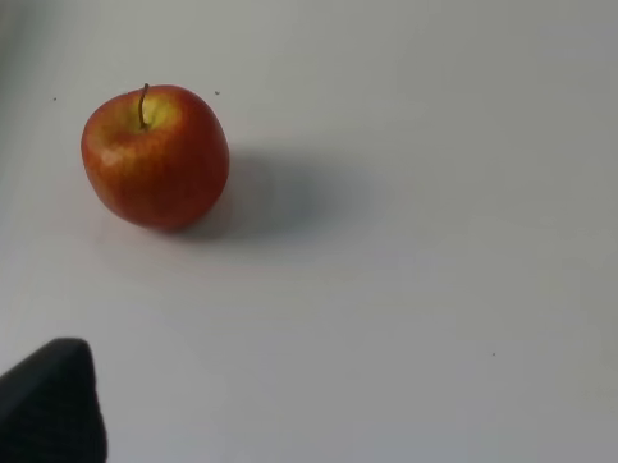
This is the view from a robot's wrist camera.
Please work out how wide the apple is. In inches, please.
approx. 3.0 in
